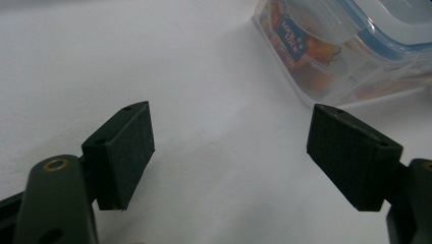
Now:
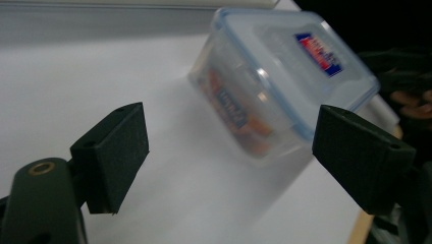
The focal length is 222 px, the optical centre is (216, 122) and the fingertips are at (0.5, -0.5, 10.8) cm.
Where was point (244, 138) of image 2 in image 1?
[301, 73]
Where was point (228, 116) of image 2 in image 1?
[287, 49]
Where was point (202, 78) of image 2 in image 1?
[264, 14]
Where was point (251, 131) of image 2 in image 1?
[310, 60]
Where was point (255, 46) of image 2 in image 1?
out of view
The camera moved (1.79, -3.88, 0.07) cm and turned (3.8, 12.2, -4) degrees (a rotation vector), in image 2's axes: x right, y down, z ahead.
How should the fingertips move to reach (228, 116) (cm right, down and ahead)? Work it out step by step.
Same point in image 1: (287, 49)
Lens distortion: small
Without the rotation = (287, 49) rotated by (-3.8, -12.2, 4) degrees = (241, 71)
Shift in y = 71 - 116 = -45 px
Pixels from centre = 71 - 122 = -51 px
Depth = (focal length * move down - pixels from centre * move ahead) / shift = (222 * (-3.88) - (-51) * 0.07) / (-45) = (-861.36 - (-3.57)) / (-45) = -857.79 / (-45) = 19.1 cm
Right of the camera = (x - centre x) * depth / focal length = (228 - 216) * 19.1 / 222 = 1.0 cm
Down from the camera = (y - centre y) * depth / focal length = (116 - 122) * 19.1 / 222 = -0.5 cm
From the fingertips = (right, down, depth) - fingertips = (1.0, -0.5, 19.1) - (0.5, -0.5, 10.8) = (0.5, 0.0, 8.3) cm
Would closing now pinch that exact spot? no
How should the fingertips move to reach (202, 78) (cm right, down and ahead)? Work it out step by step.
Same point in image 1: (264, 14)
Lens distortion: small
Without the rotation = (264, 14) rotated by (-3.8, -12.2, 4) degrees = (222, 36)
Shift in y = 36 - 78 = -42 px
Pixels from centre = 36 - 122 = -86 px
Depth = (focal length * move down - pixels from centre * move ahead) / shift = (222 * (-3.88) - (-86) * 0.07) / (-42) = (-861.36 - (-6.02)) / (-42) = -855.34 / (-42) = 20.4 cm
Right of the camera = (x - centre x) * depth / focal length = (202 - 216) * 20.4 / 222 = -1.3 cm
Down from the camera = (y - centre y) * depth / focal length = (78 - 122) * 20.4 / 222 = -4.0 cm
From the fingertips = (right, down, depth) - fingertips = (-1.3, -4.0, 20.4) - (0.5, -0.5, 10.8) = (-1.8, -3.5, 9.6) cm
Would closing now pinch that exact spot? no
